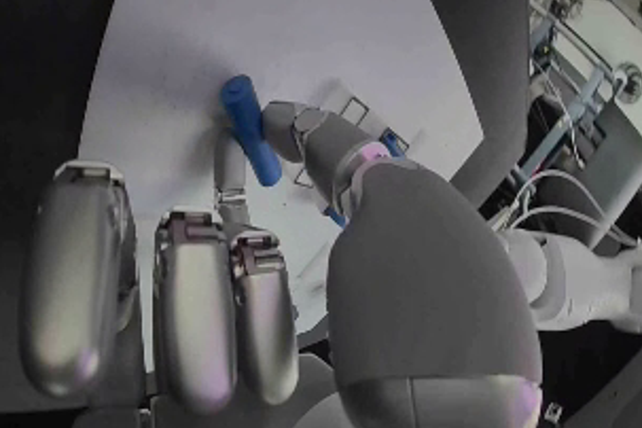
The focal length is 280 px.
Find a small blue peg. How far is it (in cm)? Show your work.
Position in the image: (246, 126)
Edges: (231, 79), (268, 185)
Span in the image = sqrt((268 - 231)**2 + (185 - 79)**2) = 112 px
Actual span ~ 5.2 cm
Distance = focal length * actual span / span in the image = 280 * 5.2 / 112 = 13.0 cm
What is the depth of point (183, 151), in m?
0.13
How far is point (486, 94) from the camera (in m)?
0.26
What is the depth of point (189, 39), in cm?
10.2
